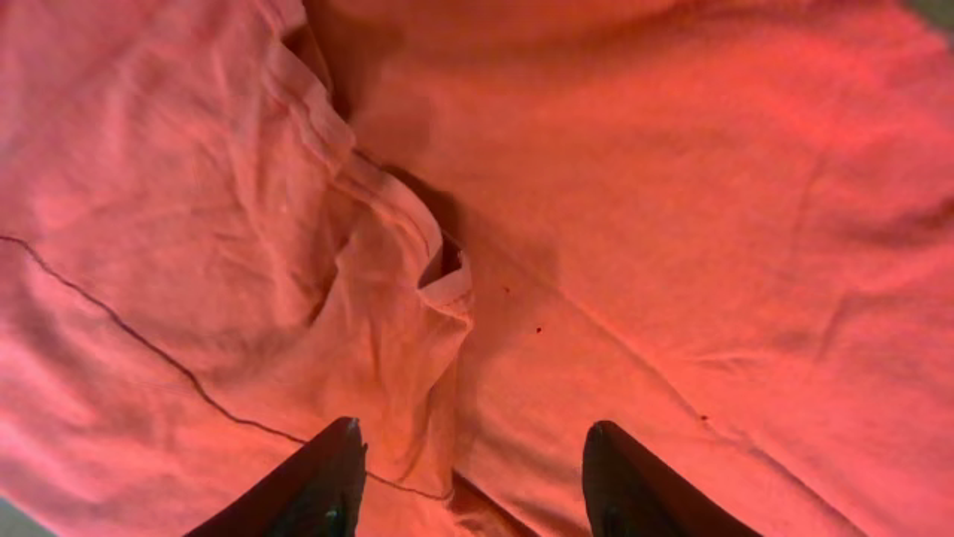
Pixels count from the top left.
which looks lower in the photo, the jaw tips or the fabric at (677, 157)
In the photo, the jaw tips appear lower than the fabric at (677, 157).
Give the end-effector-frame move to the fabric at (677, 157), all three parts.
Your fingertips get to the fabric at (677, 157) if you move the hand 70 mm right, 36 mm up and 96 mm forward.
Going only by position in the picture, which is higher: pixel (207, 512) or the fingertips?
In the picture, the fingertips appear higher than pixel (207, 512).
